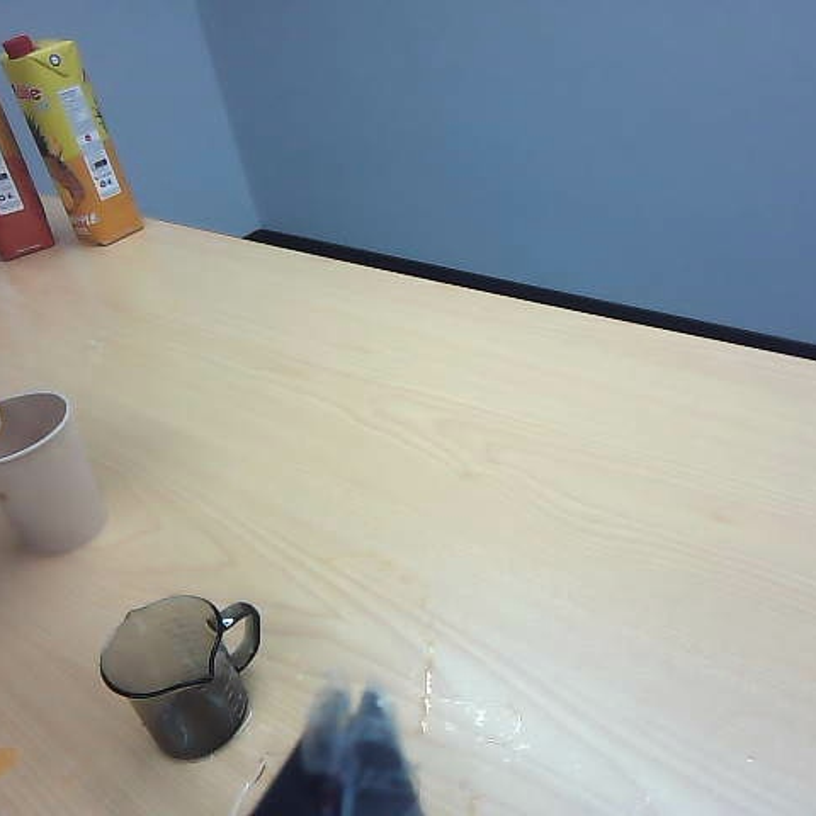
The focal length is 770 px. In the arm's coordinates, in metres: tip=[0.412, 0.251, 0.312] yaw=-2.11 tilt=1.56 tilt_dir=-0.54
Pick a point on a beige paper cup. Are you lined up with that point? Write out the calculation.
Beige paper cup: pixel (34, 471)
Going straight down, the gripper lands: below the image
Offset right in the image ≈ -0.264 m
Offset up in the image ≈ 0.319 m
Image right, in the arm's axes = (cos(yaw), sin(yaw)) = (cos(-2.11), sin(-2.11)) = (-0.513, -0.858)
Image up, in the arm's axes = (-sin(yaw), cos(yaw)) = (0.858, -0.513)
Move = offset right * image right + offset up * image up = -0.264 * (-0.513, -0.858) + 0.319 * (0.858, -0.513) = (0.409, 0.063) m
New position = tip + move = (0.412, 0.251) + (0.409, 0.063) = (0.821, 0.314) m
Distance to move = sqrt(0.409^2 + 0.063^2) = 0.414 m
Lined up (within 0.02 m)? 0.414 >= 0.02, so no
